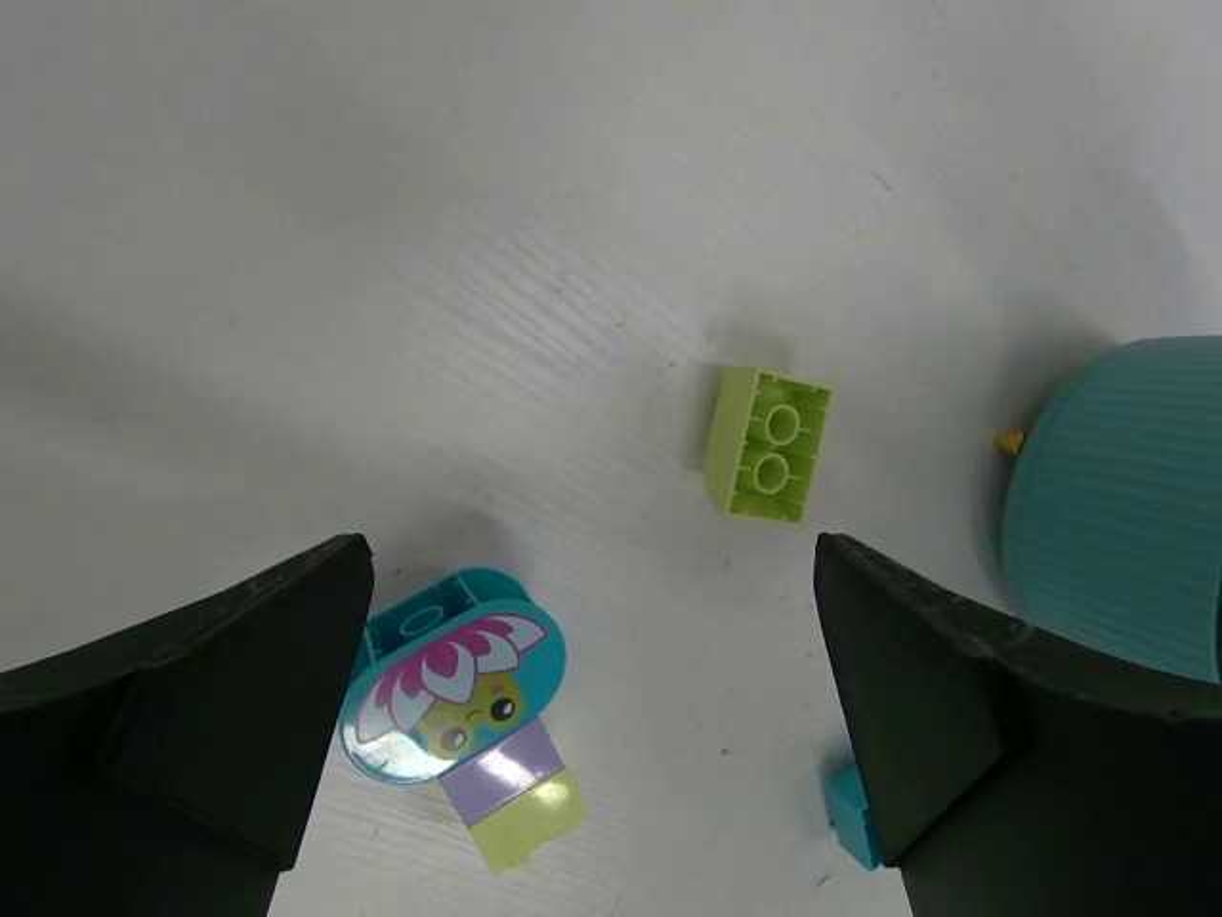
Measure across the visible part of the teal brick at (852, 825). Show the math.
Physical span ≈ 3.8 cm
Opposite edges: (837, 769), (864, 866)
Apparent span = sqrt((864 - 837)^2 + (866 - 769)^2) = 101 px
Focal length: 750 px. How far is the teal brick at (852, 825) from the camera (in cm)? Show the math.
Depth = focal length * physical span / apparent span = 750 * 3.8 / 101 = 28.2 cm
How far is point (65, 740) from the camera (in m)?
0.069
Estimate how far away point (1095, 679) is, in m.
0.074
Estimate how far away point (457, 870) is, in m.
0.243
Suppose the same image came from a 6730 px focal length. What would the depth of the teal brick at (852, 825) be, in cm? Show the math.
Depth = focal length * physical span / apparent span = 6730 * 3.8 / 101 = 253.2 cm
